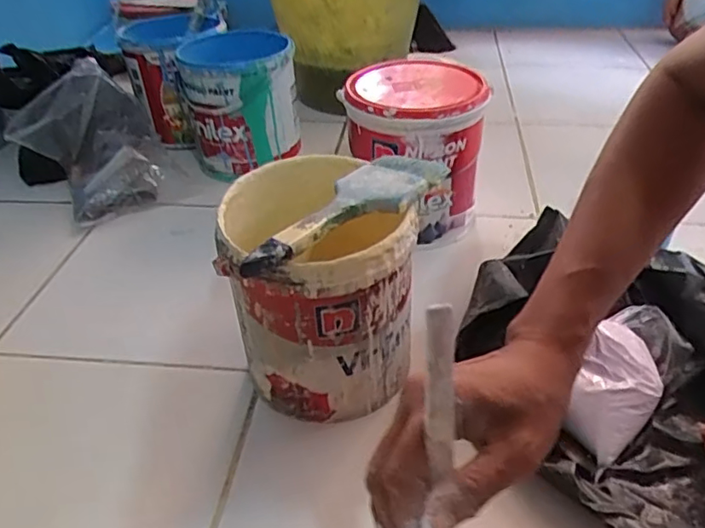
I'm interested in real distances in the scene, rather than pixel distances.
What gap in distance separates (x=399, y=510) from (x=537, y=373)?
97mm

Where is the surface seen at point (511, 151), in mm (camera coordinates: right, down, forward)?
(282, -201, 1022)

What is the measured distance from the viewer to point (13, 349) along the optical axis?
64.5cm

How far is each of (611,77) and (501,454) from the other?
128.6 cm

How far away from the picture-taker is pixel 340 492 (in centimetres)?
48.2

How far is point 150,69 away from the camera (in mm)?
947

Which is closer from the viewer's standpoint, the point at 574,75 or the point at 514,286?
the point at 514,286

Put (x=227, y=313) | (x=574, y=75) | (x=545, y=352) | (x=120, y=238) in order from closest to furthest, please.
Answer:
(x=545, y=352)
(x=227, y=313)
(x=120, y=238)
(x=574, y=75)

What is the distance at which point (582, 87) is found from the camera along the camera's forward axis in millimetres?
1269

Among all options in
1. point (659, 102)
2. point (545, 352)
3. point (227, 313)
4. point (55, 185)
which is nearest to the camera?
point (545, 352)

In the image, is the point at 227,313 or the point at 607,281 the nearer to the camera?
the point at 607,281

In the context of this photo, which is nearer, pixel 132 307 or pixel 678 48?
pixel 678 48

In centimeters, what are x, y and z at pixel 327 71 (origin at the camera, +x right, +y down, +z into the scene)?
(-4.6, -35.9, 107.5)

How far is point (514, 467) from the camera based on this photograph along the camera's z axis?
262 millimetres

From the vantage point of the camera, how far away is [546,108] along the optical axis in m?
1.141

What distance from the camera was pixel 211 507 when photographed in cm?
49.4

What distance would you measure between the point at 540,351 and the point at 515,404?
0.039 meters

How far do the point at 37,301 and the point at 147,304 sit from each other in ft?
0.455

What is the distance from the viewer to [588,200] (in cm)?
34.7

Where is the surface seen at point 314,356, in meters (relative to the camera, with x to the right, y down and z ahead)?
(-0.033, 0.079, 0.493)

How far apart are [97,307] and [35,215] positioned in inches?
12.26

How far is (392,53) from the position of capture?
113.4 centimetres

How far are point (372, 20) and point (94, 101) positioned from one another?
483 millimetres
